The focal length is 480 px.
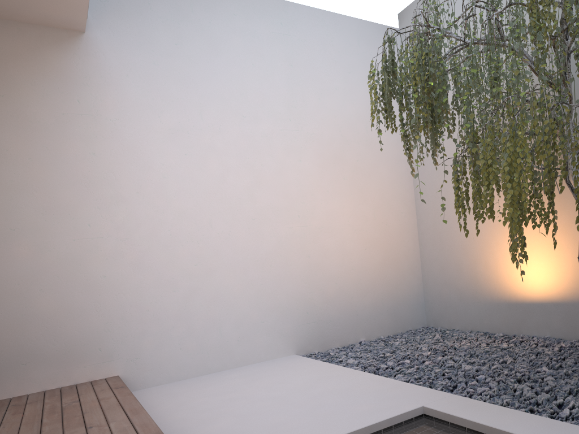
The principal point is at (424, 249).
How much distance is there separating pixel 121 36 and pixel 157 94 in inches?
17.9

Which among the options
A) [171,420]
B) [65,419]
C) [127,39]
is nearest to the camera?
[65,419]

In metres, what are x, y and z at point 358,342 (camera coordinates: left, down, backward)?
(0.60, 0.90, -4.58)

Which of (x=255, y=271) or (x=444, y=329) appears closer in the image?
(x=255, y=271)

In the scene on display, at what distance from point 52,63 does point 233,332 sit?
2.29m

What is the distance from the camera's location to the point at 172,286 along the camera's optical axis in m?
3.63

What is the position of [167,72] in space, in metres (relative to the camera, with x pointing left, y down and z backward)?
(2.02, -1.37, -3.70)

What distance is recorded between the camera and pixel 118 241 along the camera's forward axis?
343 cm

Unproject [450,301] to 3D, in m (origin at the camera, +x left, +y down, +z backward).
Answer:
(-0.28, 0.52, -4.76)

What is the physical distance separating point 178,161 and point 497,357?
2879 millimetres

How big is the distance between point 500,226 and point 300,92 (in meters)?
2.22

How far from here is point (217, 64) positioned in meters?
3.94

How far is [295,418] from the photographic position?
2.41 metres

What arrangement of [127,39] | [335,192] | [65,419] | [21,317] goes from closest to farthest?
1. [65,419]
2. [21,317]
3. [127,39]
4. [335,192]

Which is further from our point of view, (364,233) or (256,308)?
(364,233)

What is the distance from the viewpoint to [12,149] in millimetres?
3104

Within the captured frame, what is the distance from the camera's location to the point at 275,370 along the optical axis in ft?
11.9

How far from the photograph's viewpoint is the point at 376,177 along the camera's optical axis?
482 centimetres

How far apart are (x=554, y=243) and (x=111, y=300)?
3095 millimetres

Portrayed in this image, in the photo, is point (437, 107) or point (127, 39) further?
point (127, 39)

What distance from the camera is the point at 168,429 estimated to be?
2465 mm

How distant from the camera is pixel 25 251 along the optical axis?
3.11 metres

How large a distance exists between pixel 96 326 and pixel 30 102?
1574mm
